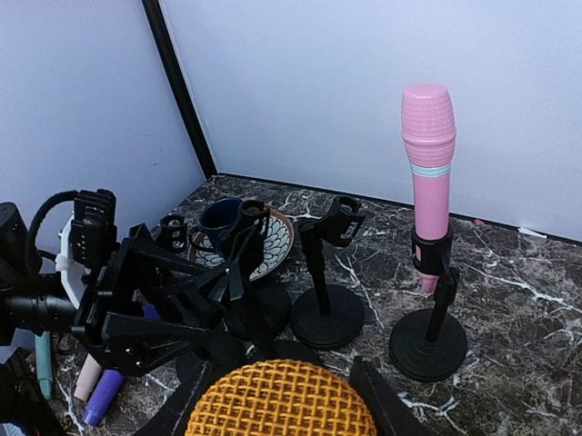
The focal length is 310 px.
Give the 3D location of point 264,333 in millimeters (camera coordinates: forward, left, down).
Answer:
(303, 19, 118)

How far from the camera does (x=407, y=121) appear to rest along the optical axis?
8.38 inches

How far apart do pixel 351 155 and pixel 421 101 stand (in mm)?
446

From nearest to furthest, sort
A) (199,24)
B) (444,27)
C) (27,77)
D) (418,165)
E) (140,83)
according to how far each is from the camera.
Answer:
(418,165), (444,27), (27,77), (199,24), (140,83)

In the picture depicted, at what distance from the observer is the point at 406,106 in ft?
0.681

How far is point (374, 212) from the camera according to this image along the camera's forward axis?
61.6 centimetres

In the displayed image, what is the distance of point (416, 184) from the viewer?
0.248 metres

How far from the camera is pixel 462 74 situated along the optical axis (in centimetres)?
41.0

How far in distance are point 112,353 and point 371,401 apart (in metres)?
0.197

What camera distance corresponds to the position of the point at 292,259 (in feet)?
1.848

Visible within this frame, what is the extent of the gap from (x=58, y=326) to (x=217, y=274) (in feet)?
0.504

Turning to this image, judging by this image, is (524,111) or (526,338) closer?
(526,338)

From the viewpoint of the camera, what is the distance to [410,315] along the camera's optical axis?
15.95 inches

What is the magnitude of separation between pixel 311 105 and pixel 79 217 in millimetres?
533

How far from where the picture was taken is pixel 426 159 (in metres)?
0.221

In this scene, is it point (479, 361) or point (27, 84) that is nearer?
point (479, 361)

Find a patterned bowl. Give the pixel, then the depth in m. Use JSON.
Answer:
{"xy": [277, 238], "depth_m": 0.592}

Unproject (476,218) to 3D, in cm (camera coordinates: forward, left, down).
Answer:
(55.2, -39.6, 0.0)

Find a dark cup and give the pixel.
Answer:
[219,221]
